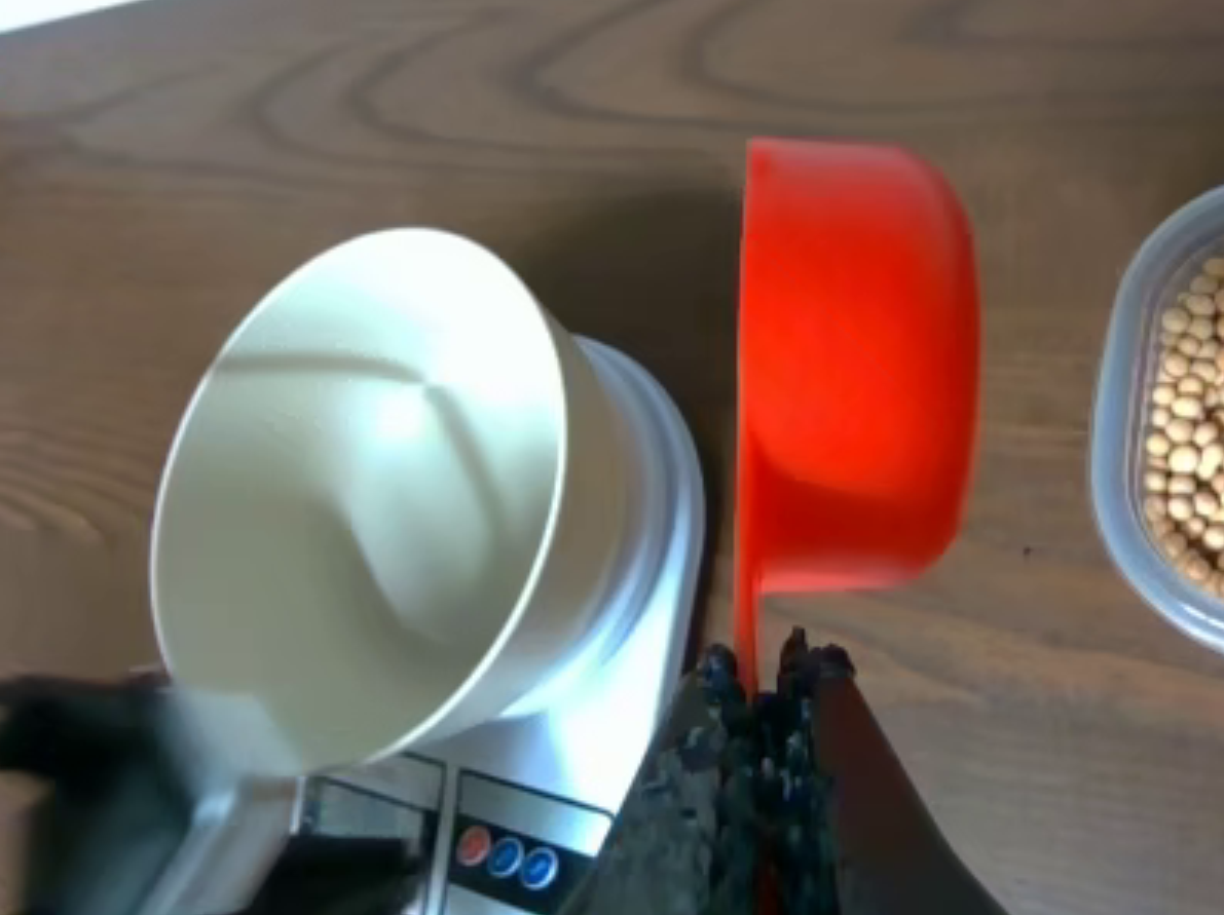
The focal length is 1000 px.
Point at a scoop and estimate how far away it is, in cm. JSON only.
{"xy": [858, 281], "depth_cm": 9.6}
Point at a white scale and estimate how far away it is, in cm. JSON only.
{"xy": [504, 796], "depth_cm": 34.1}
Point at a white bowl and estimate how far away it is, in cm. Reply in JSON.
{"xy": [386, 537], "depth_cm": 37.2}
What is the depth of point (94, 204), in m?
0.61
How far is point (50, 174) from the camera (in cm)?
64.7
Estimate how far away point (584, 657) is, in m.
0.32
